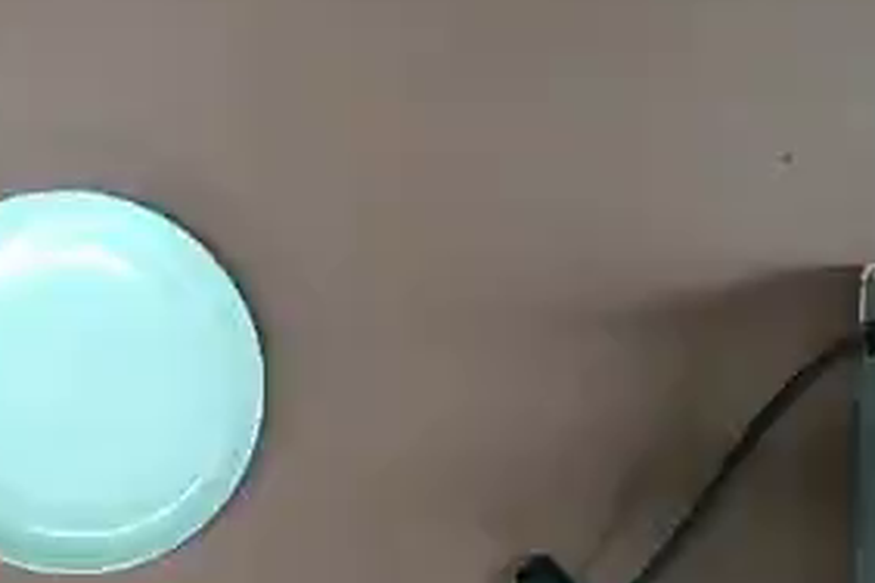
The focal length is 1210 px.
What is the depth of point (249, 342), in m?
0.583
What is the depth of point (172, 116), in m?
0.577
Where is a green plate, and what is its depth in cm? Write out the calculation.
Pixel: (69, 370)
Edge pixels: (69, 193), (69, 572)
Apparent span = 572 - 193 = 379 px
Physical span ~ 18.6 cm
Depth = focal length * physical span / apparent span = 1210 * 18.6 / 379 = 59.4 cm
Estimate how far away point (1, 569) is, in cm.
61.1
